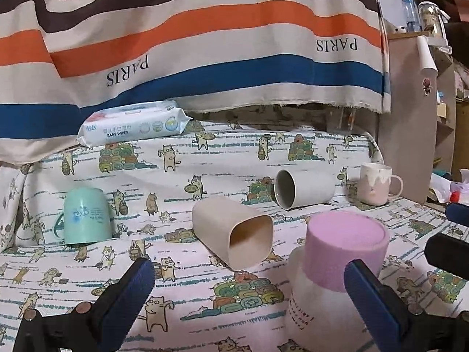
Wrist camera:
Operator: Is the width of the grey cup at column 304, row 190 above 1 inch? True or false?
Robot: True.
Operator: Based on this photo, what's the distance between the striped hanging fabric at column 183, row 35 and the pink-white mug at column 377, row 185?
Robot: Estimated: 54.0 centimeters.
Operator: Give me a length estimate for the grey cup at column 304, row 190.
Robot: 13.3 centimeters end to end.
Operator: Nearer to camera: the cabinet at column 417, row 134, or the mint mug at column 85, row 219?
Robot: Going with the mint mug.
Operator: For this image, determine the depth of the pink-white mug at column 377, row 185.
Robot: 45.7 centimeters from the camera.
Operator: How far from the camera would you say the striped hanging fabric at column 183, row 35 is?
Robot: I'd estimate 36.8 centimeters.
